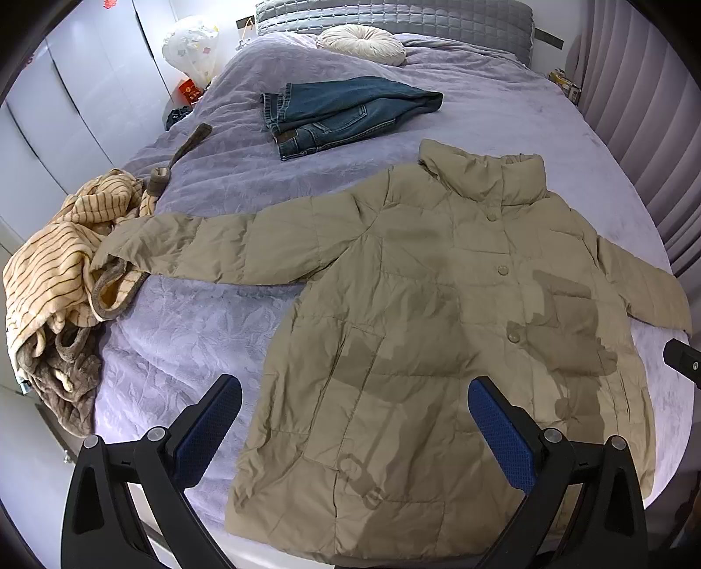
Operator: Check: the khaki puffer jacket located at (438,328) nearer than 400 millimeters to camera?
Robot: yes
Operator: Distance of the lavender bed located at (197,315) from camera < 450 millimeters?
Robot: yes
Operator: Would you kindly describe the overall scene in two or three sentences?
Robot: A bed with a lavender cover and a grey padded headboard fills most of the view, with a large khaki padded jacket spread out on it. Folded blue denim and a round cream cushion lie farther back, and a striped cream and brown fabric is bunched at the left edge. Dark gripper fingers with blue pads are visible at the bottom of the picture.
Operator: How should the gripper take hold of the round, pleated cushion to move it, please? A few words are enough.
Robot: Gently pinch its soft edge and lift.
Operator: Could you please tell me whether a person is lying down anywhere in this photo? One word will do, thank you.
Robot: No
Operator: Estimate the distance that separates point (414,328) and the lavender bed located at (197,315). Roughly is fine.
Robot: 237 millimeters
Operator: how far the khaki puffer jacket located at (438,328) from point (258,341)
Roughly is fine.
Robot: 192 millimeters
